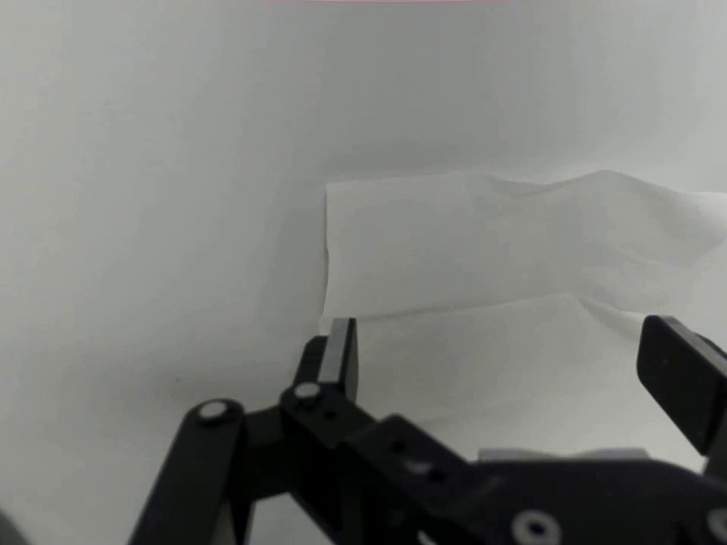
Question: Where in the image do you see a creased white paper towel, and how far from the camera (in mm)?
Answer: [446, 250], 242 mm

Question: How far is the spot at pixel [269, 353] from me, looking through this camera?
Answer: 251 mm.

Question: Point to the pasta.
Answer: Not visible.

